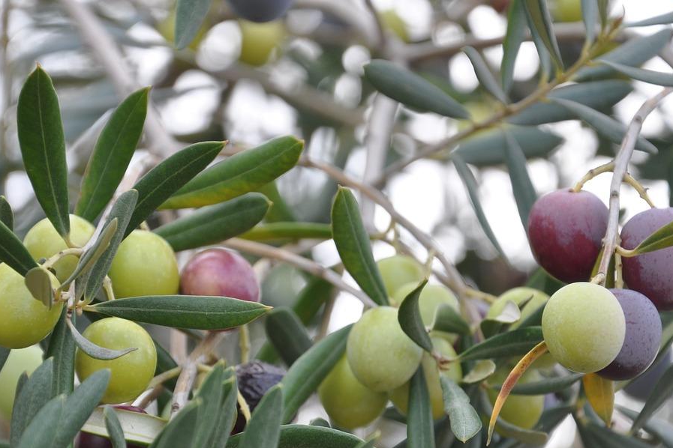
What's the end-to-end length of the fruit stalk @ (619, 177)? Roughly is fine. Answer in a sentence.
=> The length of the fruit stalk @ (619, 177) is about 45mm.
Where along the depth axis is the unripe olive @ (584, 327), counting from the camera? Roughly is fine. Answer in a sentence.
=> The unripe olive @ (584, 327) has a depth from the camera of 295mm.
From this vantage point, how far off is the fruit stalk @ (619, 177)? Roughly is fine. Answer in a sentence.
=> The camera is separated from the fruit stalk @ (619, 177) by 325mm.
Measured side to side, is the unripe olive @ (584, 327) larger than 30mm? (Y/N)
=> N.
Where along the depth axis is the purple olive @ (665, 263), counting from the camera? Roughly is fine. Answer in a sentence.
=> The camera sees the purple olive @ (665, 263) at a depth of 327mm.
